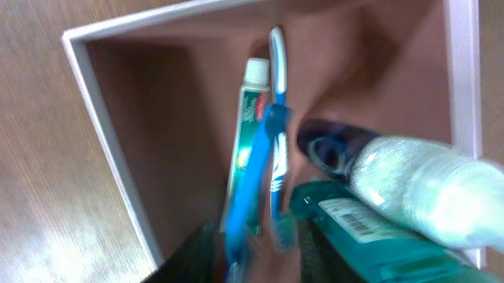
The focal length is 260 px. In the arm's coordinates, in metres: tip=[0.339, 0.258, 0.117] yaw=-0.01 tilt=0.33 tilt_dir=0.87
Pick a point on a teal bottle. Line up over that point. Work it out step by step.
Teal bottle: at (372, 251)
Where the gripper would land: (218, 157)
Gap right in the picture ~ 0.068 m
Gap up in the picture ~ -0.027 m
Picture right, in the arm's axes = (cos(yaw), sin(yaw)) = (cos(-0.01), sin(-0.01)) = (1.000, -0.010)
Picture up, in the arm's axes = (-sin(yaw), cos(yaw)) = (0.010, 1.000)
Move = gap right * picture right + gap up * picture up = 0.068 * (1.000, -0.010) + (-0.027) * (0.010, 1.000) = (0.068, -0.028) m
Goal = tip + move = (0.339, 0.258) + (0.068, -0.028) = (0.407, 0.230) m
Length of the move = sqrt(0.068**2 + (-0.028)**2) = 0.074 m
Lined up already (within 0.02 m)? 0.074 >= 0.02, so no
